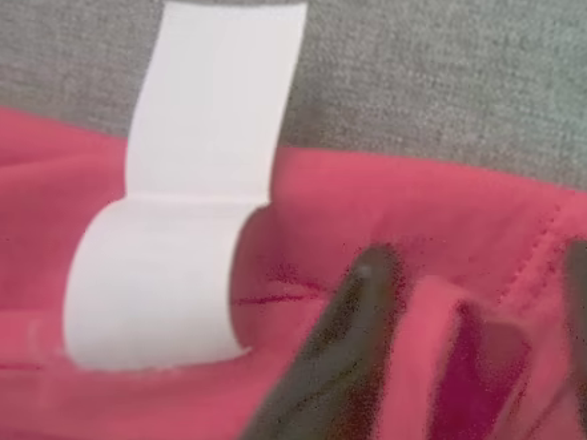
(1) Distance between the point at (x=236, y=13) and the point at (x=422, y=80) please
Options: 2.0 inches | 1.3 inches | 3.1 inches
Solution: 1.3 inches
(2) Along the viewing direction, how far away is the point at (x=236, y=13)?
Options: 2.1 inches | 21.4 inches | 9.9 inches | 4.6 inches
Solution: 4.6 inches
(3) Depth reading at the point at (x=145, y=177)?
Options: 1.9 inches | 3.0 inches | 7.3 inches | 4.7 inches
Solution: 4.7 inches
